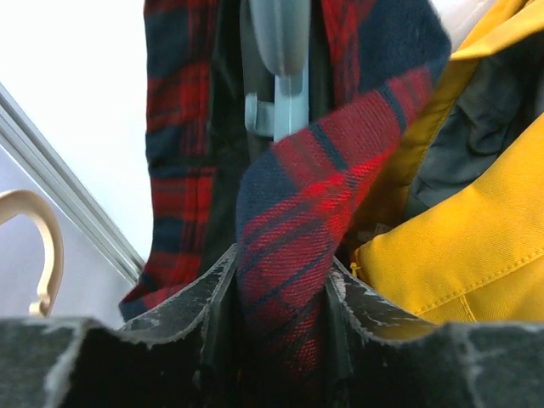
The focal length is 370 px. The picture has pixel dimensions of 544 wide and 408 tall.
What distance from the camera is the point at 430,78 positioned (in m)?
0.096

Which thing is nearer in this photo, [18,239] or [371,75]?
[371,75]

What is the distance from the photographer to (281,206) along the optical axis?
9.2 cm

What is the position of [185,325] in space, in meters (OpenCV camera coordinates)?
(-0.017, 0.024, 0.071)

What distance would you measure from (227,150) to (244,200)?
107 mm

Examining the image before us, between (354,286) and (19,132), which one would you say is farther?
(19,132)

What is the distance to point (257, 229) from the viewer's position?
93mm

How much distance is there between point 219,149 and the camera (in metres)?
0.196

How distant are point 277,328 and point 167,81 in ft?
0.450

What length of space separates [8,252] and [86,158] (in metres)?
0.142

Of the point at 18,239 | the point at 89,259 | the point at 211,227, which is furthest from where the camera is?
the point at 89,259

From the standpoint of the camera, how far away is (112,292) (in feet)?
1.982

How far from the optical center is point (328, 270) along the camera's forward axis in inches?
3.90

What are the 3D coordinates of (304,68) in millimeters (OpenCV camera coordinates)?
(11, -44, 119)

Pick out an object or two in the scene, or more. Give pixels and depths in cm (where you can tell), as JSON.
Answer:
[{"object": "grey hanger", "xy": [282, 51]}, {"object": "skirt", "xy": [317, 195], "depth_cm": 9.1}]

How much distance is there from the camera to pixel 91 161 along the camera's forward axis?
490mm

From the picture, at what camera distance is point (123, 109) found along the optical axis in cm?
42.7
